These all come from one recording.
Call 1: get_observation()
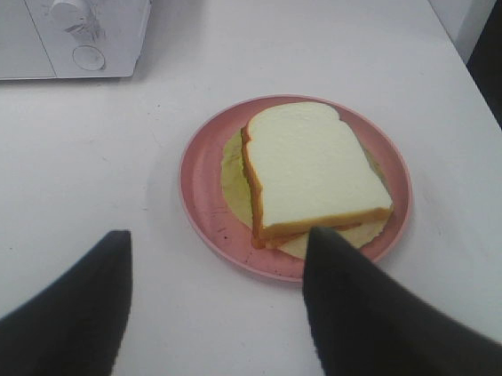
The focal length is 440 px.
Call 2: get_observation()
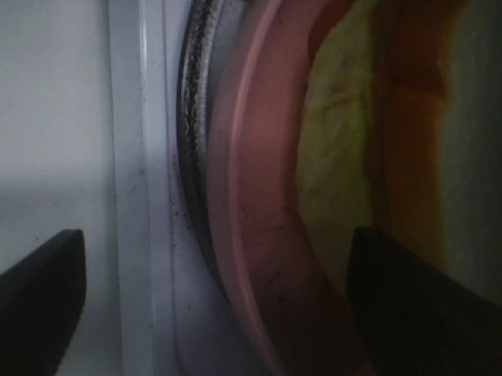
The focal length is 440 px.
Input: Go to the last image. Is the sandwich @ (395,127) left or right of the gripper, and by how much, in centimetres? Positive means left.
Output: -6.5
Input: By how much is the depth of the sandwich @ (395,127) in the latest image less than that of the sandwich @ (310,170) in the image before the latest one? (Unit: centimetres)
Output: 22.2
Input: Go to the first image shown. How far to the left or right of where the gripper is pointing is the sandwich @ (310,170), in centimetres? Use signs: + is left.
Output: -8.5
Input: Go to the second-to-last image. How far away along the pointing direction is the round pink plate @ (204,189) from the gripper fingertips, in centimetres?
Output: 28.6
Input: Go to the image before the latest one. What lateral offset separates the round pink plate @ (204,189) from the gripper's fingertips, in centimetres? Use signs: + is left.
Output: 0.6
